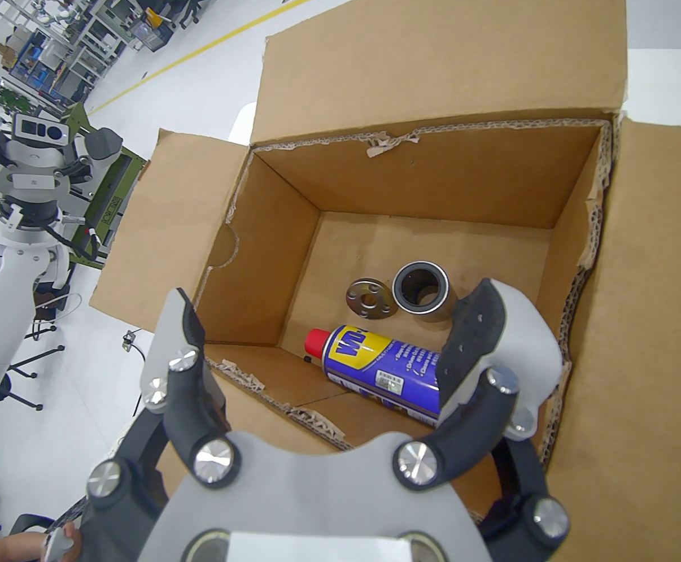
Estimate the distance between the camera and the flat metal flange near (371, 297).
About 32.6 cm.
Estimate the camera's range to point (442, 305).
About 24.5 cm.
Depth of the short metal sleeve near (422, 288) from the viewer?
About 29.8 cm.
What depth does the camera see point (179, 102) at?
About 233.2 cm.
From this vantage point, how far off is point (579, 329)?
About 13.8 cm.
